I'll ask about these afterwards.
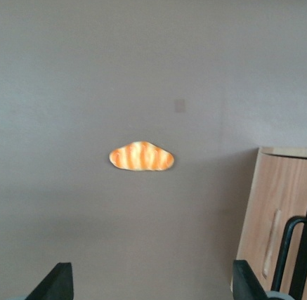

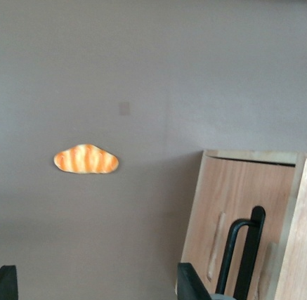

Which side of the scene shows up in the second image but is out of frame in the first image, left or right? right
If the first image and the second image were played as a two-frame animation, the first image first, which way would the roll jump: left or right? left
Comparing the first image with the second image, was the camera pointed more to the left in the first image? yes
